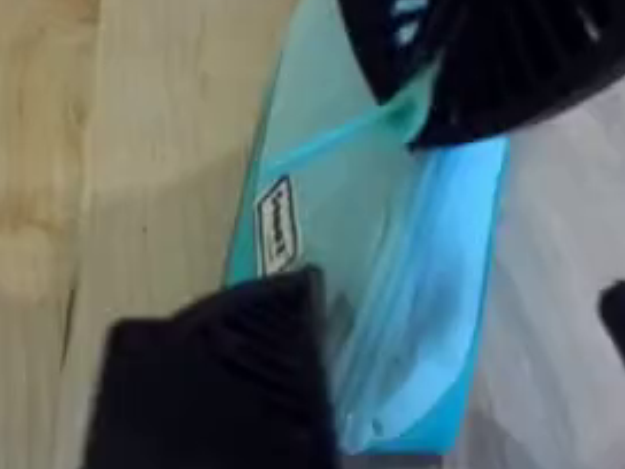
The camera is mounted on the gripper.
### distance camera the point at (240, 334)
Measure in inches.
It's roughly 5 inches from the lens.

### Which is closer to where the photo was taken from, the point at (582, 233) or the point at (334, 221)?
Looks like the point at (334, 221).

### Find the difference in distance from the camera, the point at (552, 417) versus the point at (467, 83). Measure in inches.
Close to 4 inches.

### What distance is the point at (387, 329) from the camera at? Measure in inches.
Estimated at 8 inches.

